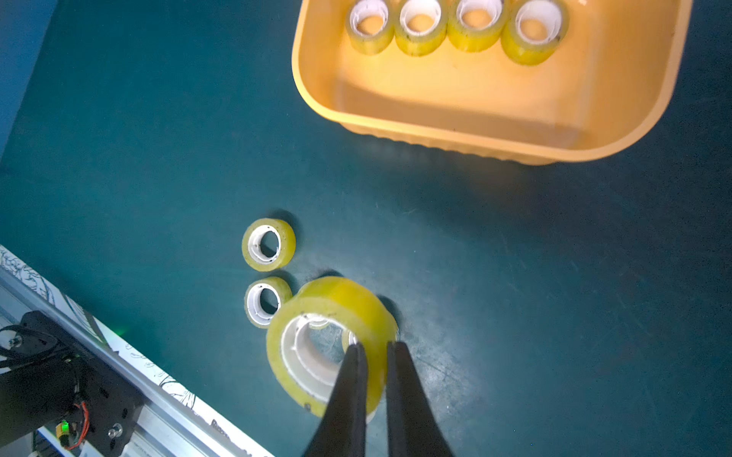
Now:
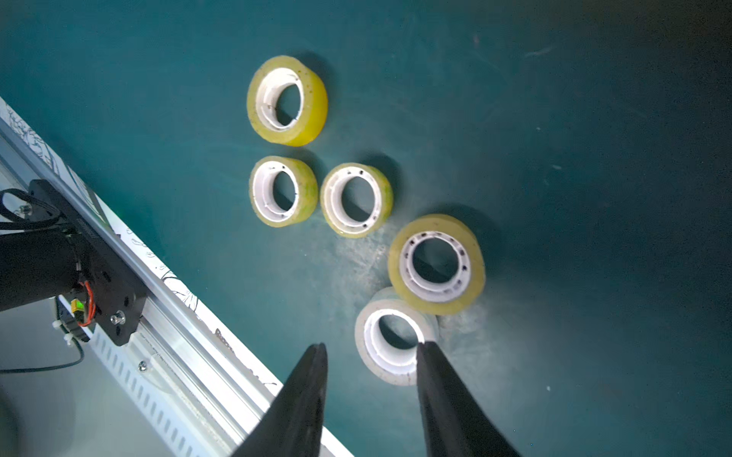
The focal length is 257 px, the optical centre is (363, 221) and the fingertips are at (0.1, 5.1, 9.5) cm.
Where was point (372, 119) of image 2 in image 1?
[325, 250]
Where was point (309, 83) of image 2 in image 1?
[284, 234]
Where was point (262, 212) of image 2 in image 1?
[254, 318]
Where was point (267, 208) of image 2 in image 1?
[257, 315]
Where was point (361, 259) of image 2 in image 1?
[325, 341]
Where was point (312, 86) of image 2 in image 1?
[286, 235]
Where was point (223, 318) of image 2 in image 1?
[220, 409]
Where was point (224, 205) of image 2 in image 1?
[221, 315]
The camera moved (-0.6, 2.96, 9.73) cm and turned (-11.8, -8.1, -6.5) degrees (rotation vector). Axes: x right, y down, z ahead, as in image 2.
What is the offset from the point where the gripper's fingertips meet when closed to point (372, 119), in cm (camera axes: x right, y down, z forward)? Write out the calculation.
Same point in image 1: (325, 250)
Lens distortion: small, but non-square pixels can throw off triangulation
Depth by eye ≈ 15.5 cm
Right of the camera ≈ 0.5 cm
Down from the camera ≈ -5.7 cm
From the fingertips = (right, down, depth) - fingertips = (0.5, -5.7, 15.5) - (0.1, 5.1, 9.5) = (0.4, -10.8, 6.0) cm
If I closed now, would that point be between the fingertips? no
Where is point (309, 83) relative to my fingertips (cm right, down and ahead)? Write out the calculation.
Same point in image 1: (284, 234)
Lens distortion: small, but non-square pixels can throw off triangulation
Depth by eye ≈ 14.9 cm
Right of the camera ≈ -3.2 cm
Down from the camera ≈ -7.5 cm
From the fingertips = (right, down, depth) - fingertips = (-3.2, -7.5, 14.9) - (0.1, 5.1, 9.5) = (-3.3, -12.6, 5.4) cm
If I closed now, would that point be between the fingertips? no
